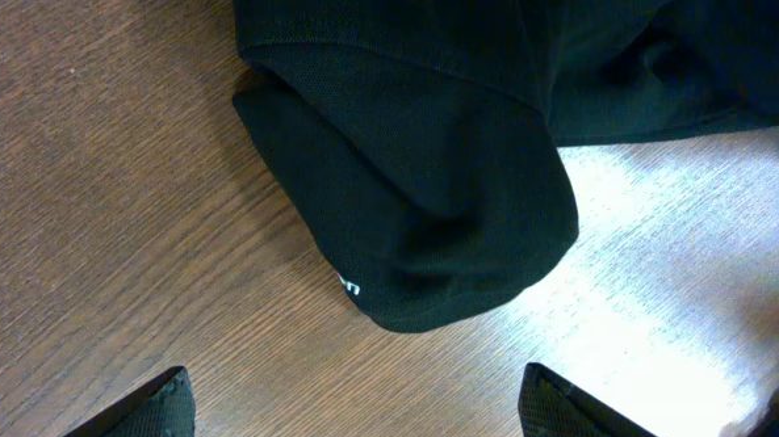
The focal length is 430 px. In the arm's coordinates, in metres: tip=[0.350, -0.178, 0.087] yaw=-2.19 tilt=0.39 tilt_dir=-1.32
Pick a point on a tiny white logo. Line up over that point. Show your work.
Tiny white logo: pixel (354, 289)
Where the gripper would land: (300, 278)
Error right in the image: about 0.019 m
Error up in the image: about 0.000 m
Image right, in the arm's axes = (cos(yaw), sin(yaw)) = (cos(-2.19), sin(-2.19)) = (-0.580, -0.814)
Image up, in the arm's axes = (-sin(yaw), cos(yaw)) = (0.814, -0.580)
Move = error right * image right + error up * image up = 0.019 * (-0.580, -0.814) + 0.000 * (0.814, -0.580) = (-0.011, -0.015) m
New position = tip + move = (0.350, -0.178) + (-0.011, -0.015) = (0.339, -0.193) m
Length of the move = sqrt((-0.011)^2 + (-0.015)^2) = 0.019 m
Already lined up (within 0.02 m)? 0.019 < 0.02, so yes
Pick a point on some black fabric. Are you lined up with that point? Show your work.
Black fabric: pixel (413, 113)
Where the gripper would land: (300, 278)
Error right in the image: about 0.036 m
Error up in the image: about 0.067 m
Image right, in the arm's axes = (cos(yaw), sin(yaw)) = (cos(-2.19), sin(-2.19)) = (-0.580, -0.814)
Image up, in the arm's axes = (-sin(yaw), cos(yaw)) = (0.814, -0.580)
Move = error right * image right + error up * image up = 0.036 * (-0.580, -0.814) + 0.067 * (0.814, -0.580) = (0.034, -0.068) m
New position = tip + move = (0.350, -0.178) + (0.034, -0.068) = (0.384, -0.246) m
Length of the move = sqrt(0.034^2 + (-0.068)^2) = 0.076 m
Lined up (within 0.02 m)? 0.076 >= 0.02, so no
